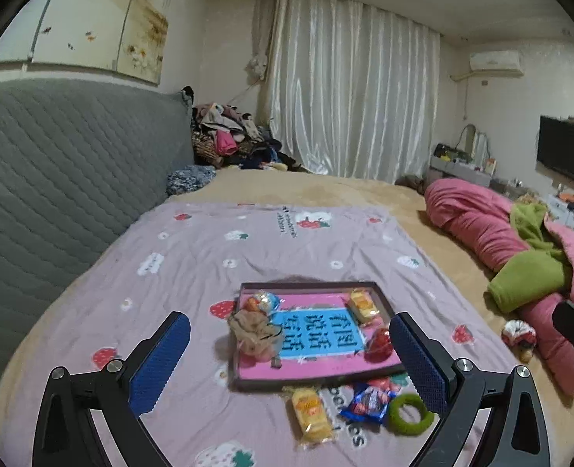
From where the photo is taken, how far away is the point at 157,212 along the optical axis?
2.658ft

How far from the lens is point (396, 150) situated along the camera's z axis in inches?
103.98

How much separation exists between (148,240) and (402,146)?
294.6 centimetres

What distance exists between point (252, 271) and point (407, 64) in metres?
3.125

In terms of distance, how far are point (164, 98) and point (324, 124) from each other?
1682mm

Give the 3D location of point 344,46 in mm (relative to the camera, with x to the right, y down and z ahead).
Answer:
(626, -2105, 2030)

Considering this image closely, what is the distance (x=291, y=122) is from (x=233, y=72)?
0.905 m

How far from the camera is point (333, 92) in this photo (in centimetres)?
223.8

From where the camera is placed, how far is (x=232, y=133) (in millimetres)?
1765

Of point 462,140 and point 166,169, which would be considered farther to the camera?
point 462,140

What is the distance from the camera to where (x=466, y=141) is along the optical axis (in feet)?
8.423

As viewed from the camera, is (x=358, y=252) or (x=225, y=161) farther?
(x=225, y=161)

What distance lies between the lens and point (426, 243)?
0.785 meters

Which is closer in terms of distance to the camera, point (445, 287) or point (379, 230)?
point (445, 287)

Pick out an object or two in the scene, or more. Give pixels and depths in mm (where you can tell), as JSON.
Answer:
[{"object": "green ring", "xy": [410, 413]}, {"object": "colourful egg", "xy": [267, 302], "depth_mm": 421}, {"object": "grey quilted headboard", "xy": [71, 172]}, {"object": "pink quilt", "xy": [474, 219], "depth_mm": 722}, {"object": "blue wrapper", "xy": [367, 403], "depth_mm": 260}, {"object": "dark-rimmed tray", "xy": [311, 286], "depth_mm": 507}]

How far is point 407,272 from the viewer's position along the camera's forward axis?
591mm

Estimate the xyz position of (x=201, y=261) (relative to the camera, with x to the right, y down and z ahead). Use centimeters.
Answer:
(-21.7, 6.9, 57.5)

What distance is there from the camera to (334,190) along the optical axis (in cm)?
130.7
